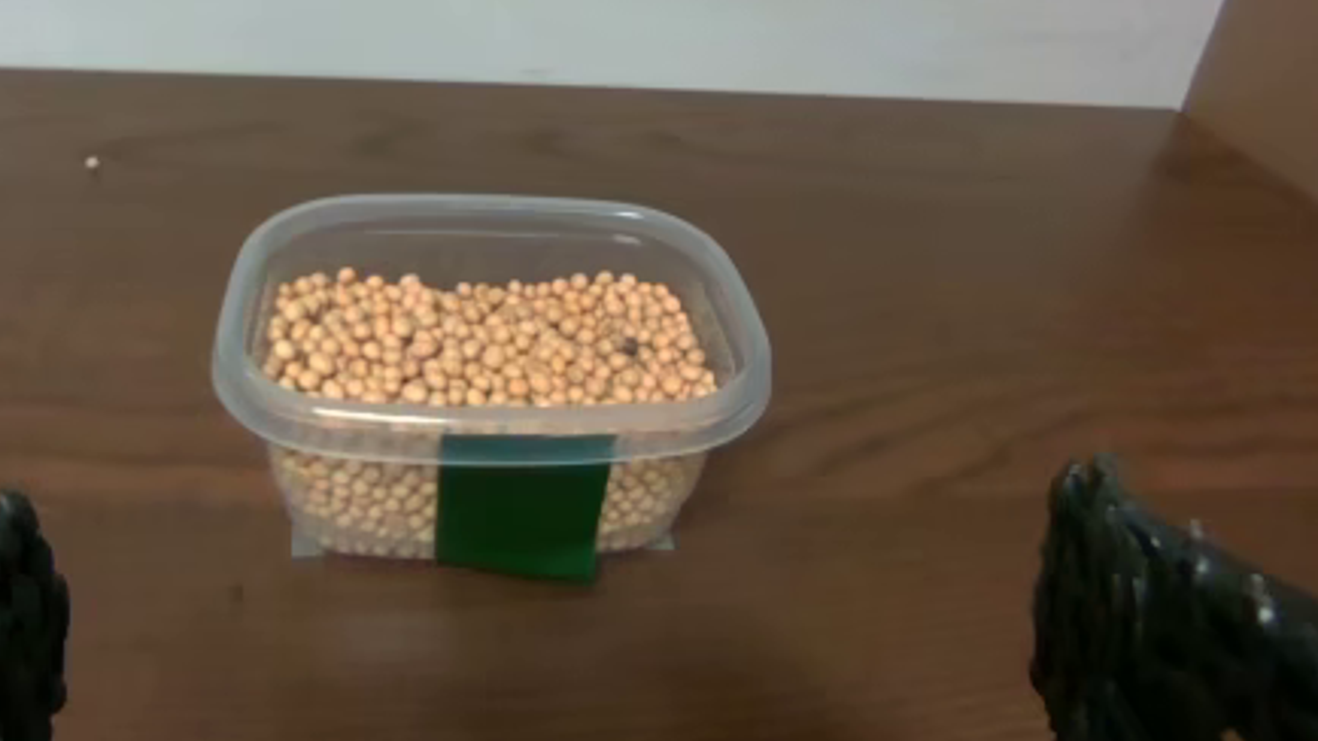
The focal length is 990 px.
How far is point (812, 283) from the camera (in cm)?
44.6
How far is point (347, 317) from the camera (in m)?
0.306
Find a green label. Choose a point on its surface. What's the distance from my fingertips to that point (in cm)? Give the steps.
Where the fingertips would meet: pixel (522, 603), depth ≈ 9.5 cm
Green label: pixel (523, 505), depth ≈ 26.9 cm
Ahead = object depth - fingertip depth = 26.9 - 9.5 = 17.4 cm
Right of the fingertips ≈ 0.0 cm
Down from the fingertips ≈ 3.7 cm
Distance = sqrt(ahead^2 + right^2 + down^2) = sqrt(17.4^2 + 0.0^2 + 3.7^2) = 17.8 cm
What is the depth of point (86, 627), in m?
0.269
